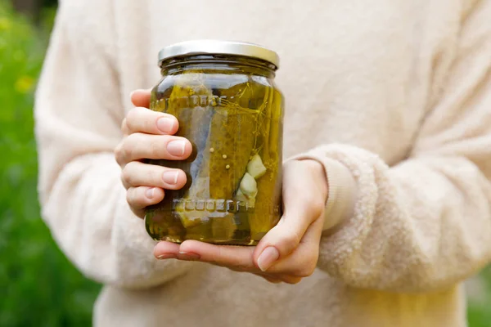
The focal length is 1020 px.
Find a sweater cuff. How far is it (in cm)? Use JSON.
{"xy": [335, 189], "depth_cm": 78.1}
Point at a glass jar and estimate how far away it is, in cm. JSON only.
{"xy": [222, 143], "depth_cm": 71.2}
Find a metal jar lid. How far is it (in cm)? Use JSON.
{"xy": [218, 50], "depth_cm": 71.7}
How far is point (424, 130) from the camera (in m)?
0.92
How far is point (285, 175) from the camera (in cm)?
76.9
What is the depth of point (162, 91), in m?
0.73
